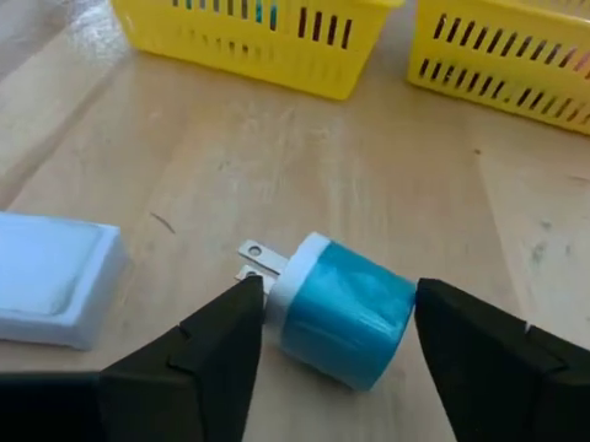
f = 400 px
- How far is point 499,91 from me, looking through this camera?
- 21.5cm
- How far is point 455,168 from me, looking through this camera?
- 18.6cm
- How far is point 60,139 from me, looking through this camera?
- 16.7cm
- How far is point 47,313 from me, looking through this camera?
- 10.1cm
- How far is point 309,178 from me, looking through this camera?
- 16.9cm
